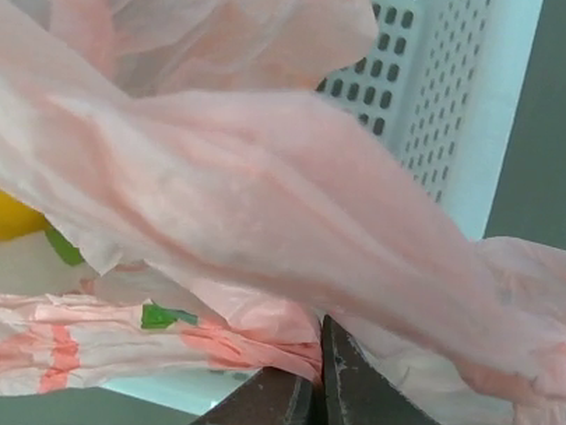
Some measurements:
In camera coordinates, pixel (x=287, y=389) has a depth of 4 in.
The estimated depth of pixel (x=194, y=183) from the camera is 4 in.
The distance from the camera to pixel (x=157, y=407) is 13 in.
